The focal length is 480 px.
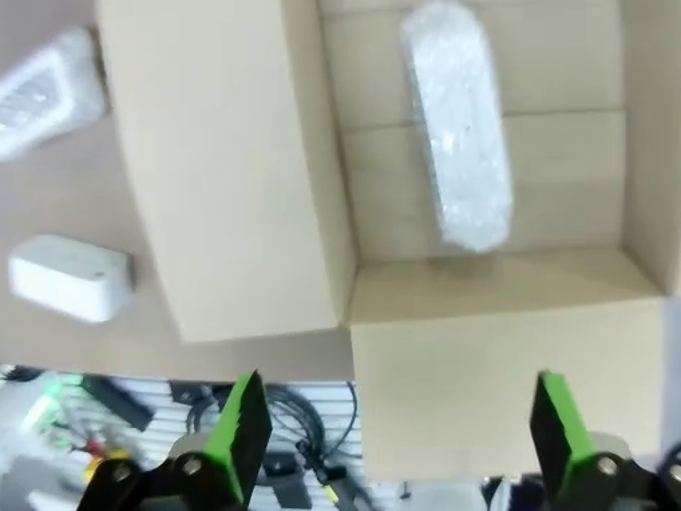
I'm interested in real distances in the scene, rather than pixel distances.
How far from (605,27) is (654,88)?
0.236 ft

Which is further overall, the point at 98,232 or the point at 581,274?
the point at 98,232

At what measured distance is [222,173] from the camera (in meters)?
0.305

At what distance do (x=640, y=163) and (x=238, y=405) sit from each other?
363mm

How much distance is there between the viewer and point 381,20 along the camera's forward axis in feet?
1.148

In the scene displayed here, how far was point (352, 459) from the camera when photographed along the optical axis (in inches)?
29.96

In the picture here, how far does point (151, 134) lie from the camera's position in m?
0.293

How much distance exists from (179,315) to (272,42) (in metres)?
0.204

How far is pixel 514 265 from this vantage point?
39.7 cm

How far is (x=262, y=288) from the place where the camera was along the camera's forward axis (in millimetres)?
338

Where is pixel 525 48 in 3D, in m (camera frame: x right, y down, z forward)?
(0.144, -0.164, 0.341)

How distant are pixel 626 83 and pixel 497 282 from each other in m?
0.202

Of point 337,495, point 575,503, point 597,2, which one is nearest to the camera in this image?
point 575,503

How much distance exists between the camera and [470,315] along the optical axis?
34.5 centimetres

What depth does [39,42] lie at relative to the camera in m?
0.401

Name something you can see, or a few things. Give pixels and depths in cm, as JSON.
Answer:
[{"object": "open cardboard box", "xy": [225, 115], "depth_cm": 28.9}]

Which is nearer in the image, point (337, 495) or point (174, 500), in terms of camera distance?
point (174, 500)

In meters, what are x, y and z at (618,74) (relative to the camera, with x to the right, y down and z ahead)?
(0.227, -0.150, 0.333)
